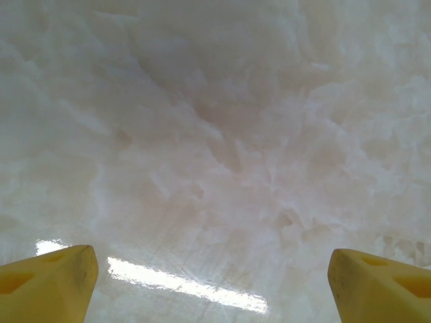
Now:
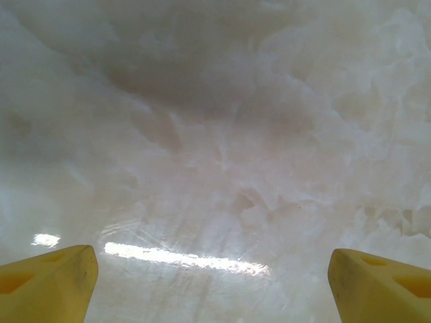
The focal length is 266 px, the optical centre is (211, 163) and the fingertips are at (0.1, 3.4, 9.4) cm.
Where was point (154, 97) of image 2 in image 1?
[226, 127]
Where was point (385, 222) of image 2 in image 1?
[400, 251]
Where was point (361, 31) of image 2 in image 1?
[386, 90]
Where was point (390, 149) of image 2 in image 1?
[406, 187]
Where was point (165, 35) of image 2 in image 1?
[240, 81]
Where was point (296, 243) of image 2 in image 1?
[324, 261]
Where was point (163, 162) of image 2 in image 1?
[226, 179]
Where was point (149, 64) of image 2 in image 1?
[225, 102]
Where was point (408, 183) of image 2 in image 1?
[421, 218]
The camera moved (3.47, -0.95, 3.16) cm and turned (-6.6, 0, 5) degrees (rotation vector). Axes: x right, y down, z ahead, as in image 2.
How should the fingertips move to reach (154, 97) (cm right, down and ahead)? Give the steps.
In image 1: (226, 127)
Lens distortion: small
With the camera's turn undone = (226, 127) rotated by (6.6, 0, -5) degrees = (222, 94)
Shift in x = 222 - 154 = 68 px
Pixels from centre = 222 - 211 = 11 px
Depth = (focal length * move right - pixels from centre * move ahead) / shift = (266 * 3.47 - 11 * 3.16) / 68 = (923.02 - 34.76) / 68 = 888.26 / 68 = 13.1 cm
Right of the camera = (x - centre x) * depth / focal length = (154 - 211) * 13.1 / 266 = -2.8 cm
Down from the camera = (y - centre y) * depth / focal length = (97 - 163) * 13.1 / 266 = -3.3 cm
From the fingertips = (right, down, depth) - fingertips = (-2.8, -3.3, 13.1) - (0.1, 3.4, 9.4) = (-2.9, -6.7, 3.7) cm
Between the fingers? no
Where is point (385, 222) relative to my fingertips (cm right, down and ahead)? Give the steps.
In image 1: (400, 251)
Lens distortion: small
With the camera's turn undone = (400, 251) rotated by (6.6, 0, -5) degrees = (400, 202)
Shift in y = 202 - 222 = -20 px
Pixels from centre = 202 - 163 = 39 px
Depth = (focal length * move down - pixels from centre * move ahead) / shift = (266 * (-0.95) - 39 * 3.16) / (-20) = (-252.7 - 123.24) / (-20) = -375.94 / (-20) = 18.8 cm
Right of the camera ≈ 12.5 cm
Down from the camera ≈ 4.2 cm
From the fingertips = (right, down, depth) - fingertips = (12.5, 4.2, 18.8) - (0.1, 3.4, 9.4) = (12.4, 0.8, 9.4) cm
Between the fingers? no
